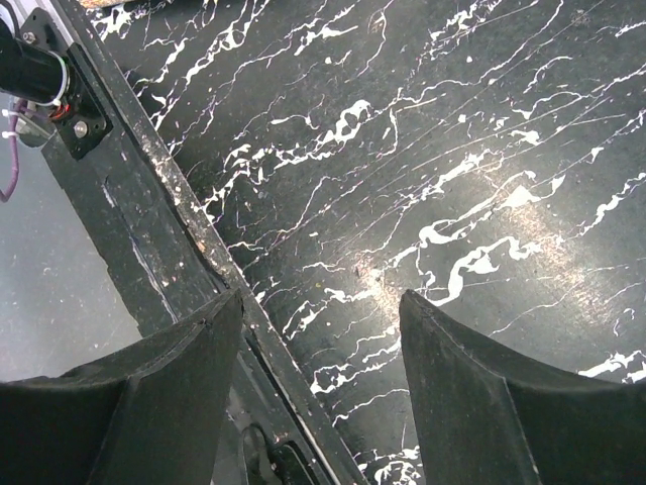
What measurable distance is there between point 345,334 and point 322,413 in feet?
0.277

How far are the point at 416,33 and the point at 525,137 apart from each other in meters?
0.130

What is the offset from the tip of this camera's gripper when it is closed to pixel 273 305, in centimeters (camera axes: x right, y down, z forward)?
(-5.0, 4.0, 25.2)

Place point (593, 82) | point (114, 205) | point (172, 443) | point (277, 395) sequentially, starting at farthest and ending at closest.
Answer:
1. point (114, 205)
2. point (277, 395)
3. point (593, 82)
4. point (172, 443)

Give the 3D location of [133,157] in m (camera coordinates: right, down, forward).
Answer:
(-0.224, -0.105, 0.465)

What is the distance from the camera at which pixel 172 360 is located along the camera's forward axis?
0.082 m

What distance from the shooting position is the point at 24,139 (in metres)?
0.522

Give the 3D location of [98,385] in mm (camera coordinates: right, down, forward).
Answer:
(-35, 21, 61)

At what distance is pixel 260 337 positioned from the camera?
1.354 feet

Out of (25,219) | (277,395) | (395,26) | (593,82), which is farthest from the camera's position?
(25,219)

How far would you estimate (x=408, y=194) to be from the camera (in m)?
0.350

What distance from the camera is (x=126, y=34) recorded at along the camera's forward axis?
45.5 cm

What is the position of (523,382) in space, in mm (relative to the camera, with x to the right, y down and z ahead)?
(32, 22, 64)

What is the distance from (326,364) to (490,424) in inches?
12.85

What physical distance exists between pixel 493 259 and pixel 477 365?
27.3cm

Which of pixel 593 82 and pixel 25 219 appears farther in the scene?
pixel 25 219

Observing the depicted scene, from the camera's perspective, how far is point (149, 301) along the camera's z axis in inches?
17.93

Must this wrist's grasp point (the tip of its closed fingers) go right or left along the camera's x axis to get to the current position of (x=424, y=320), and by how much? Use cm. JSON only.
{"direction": "right", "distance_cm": 3.0}

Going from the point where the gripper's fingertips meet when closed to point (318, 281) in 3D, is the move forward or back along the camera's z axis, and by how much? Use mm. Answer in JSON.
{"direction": "forward", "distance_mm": 234}

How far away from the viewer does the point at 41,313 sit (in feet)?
1.712

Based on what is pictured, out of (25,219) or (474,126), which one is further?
(25,219)

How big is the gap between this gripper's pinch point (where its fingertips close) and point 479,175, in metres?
0.236

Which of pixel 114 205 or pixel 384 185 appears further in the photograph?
pixel 114 205

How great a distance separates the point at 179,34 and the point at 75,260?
30.1cm

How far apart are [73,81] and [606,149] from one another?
22.31 inches

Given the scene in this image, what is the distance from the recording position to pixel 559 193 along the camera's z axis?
12.17 inches

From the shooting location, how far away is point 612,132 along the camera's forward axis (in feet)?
0.969
